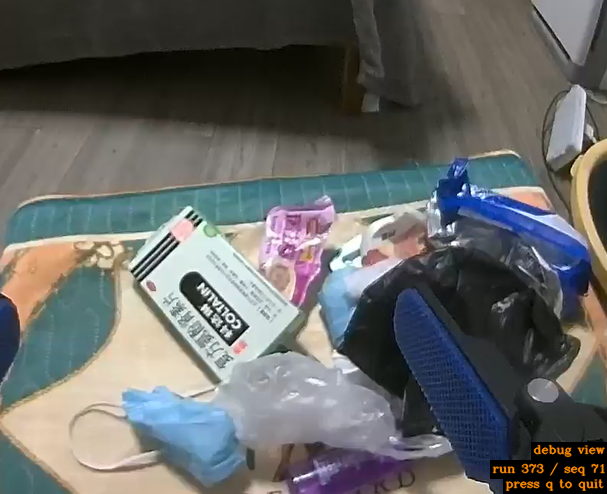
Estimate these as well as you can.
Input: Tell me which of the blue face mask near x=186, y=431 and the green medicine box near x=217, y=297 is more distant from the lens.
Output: the green medicine box
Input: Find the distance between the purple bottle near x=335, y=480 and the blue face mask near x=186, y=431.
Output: 3.7 inches
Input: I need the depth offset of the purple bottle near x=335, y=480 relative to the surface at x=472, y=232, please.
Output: -3.2 inches
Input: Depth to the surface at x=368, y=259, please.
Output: 13.0 inches
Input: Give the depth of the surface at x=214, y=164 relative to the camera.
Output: 30.1 inches
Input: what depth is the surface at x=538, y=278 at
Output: 12.7 inches
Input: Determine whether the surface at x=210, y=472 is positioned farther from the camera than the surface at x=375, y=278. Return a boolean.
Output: false
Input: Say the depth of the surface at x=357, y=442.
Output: 10.3 inches
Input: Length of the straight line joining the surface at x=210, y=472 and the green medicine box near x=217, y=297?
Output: 4.9 inches
